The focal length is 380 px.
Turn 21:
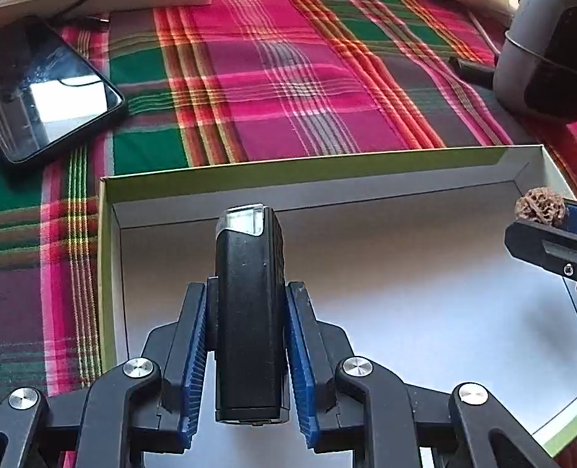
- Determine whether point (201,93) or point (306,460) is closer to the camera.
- point (306,460)
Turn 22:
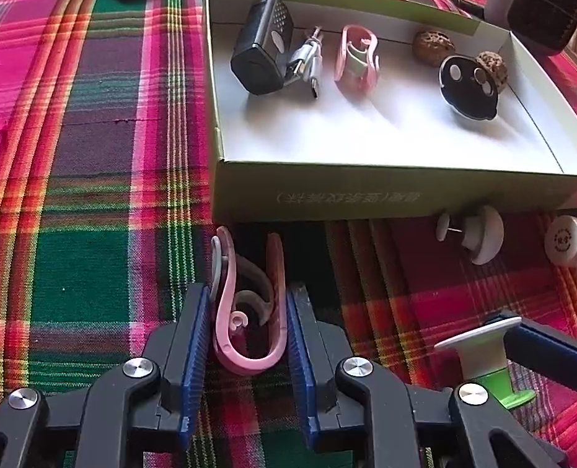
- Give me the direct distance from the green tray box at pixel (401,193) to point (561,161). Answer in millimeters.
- 173 mm
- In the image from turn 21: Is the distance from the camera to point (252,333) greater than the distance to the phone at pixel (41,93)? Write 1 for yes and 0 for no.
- 0
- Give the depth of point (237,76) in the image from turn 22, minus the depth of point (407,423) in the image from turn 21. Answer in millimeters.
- 105 mm
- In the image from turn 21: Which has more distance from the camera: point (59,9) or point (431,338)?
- point (59,9)
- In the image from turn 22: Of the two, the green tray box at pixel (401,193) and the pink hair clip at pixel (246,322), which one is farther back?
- the green tray box
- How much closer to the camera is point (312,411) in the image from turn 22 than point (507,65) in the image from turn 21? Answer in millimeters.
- 168 mm
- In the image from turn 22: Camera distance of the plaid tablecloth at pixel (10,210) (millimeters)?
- 125 mm
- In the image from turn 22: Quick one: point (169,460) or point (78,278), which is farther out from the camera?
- point (78,278)
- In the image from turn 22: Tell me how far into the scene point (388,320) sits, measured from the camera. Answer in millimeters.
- 141 mm
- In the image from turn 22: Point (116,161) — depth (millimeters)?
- 147 mm
